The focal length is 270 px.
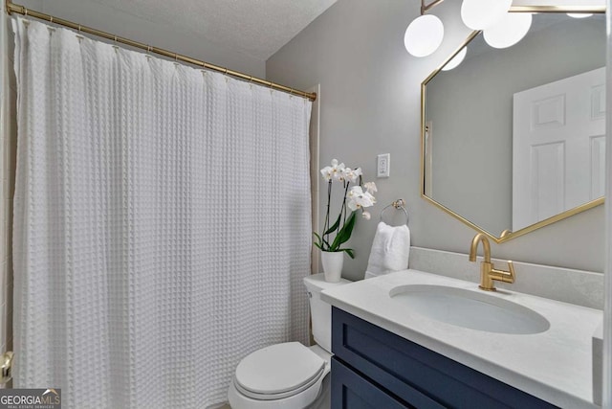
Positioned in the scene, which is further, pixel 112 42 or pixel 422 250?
pixel 112 42

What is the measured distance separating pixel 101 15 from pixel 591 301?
2.71 meters

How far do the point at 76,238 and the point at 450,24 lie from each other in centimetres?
178

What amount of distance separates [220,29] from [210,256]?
157 cm

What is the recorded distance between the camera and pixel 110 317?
1.22 m

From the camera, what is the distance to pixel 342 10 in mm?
1616

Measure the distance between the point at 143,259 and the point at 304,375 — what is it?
89cm

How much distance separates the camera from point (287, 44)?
2072 millimetres

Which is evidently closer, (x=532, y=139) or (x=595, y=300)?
(x=595, y=300)

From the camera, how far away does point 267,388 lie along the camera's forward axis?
3.51 ft

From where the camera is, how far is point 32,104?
1.05 m

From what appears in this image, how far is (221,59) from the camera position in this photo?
216 cm

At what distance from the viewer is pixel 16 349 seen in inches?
40.9

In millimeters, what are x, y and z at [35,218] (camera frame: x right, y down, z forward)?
(-1047, 56, 1061)

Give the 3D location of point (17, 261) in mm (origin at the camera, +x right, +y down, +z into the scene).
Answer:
(-1105, 216, 1049)

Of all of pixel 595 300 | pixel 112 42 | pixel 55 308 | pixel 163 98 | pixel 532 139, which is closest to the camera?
pixel 595 300

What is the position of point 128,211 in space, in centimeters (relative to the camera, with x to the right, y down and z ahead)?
(-81, 3, 124)

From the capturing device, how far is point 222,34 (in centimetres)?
198

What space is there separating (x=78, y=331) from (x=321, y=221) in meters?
1.31

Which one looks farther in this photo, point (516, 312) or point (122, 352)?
point (122, 352)

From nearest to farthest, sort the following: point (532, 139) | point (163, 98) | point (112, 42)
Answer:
point (532, 139) < point (163, 98) < point (112, 42)

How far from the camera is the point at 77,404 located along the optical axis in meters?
1.13

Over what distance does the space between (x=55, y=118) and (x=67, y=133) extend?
69 mm
